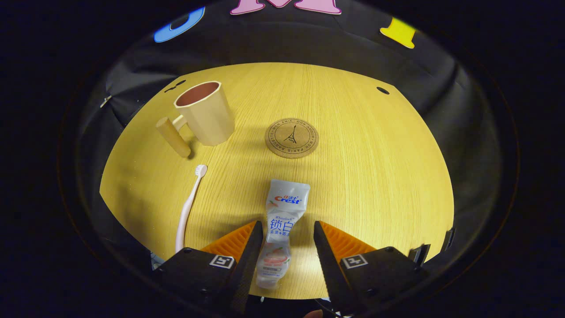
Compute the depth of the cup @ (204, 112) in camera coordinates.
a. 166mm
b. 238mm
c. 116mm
a
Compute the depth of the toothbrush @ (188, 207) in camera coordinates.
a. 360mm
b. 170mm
b
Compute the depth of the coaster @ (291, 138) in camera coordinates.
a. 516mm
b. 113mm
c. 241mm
c
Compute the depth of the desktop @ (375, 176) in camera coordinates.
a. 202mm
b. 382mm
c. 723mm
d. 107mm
a
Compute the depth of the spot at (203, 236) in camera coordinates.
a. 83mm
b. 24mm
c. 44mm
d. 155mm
d
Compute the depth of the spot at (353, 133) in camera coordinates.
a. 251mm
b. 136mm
a
